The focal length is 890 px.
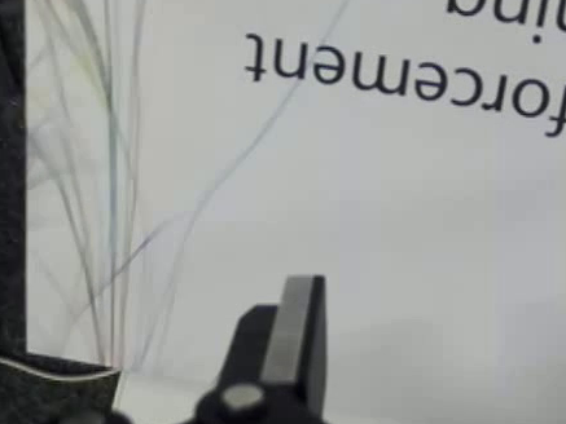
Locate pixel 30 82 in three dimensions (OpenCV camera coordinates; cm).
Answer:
(-5.7, -3.0, 21.0)

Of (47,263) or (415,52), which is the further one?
(47,263)

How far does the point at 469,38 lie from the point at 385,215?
45mm

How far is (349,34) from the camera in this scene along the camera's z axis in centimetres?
18.9

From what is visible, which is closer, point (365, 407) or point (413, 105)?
point (413, 105)

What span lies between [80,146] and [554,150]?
4.27 inches

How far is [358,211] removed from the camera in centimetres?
20.3

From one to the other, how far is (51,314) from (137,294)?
0.025 m

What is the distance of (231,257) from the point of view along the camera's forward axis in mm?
214

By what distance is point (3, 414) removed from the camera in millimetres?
1232

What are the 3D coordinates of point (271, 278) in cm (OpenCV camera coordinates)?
(-0.2, 1.6, 21.4)

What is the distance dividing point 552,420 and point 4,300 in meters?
1.039

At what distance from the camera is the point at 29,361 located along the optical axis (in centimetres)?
119.3

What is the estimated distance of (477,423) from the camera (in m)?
0.216

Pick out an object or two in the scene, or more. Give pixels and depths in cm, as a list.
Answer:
- white book (468, 84): 18.7 cm

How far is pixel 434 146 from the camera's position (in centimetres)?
19.4

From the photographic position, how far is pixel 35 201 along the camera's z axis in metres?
0.221

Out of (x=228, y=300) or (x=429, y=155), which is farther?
(x=228, y=300)
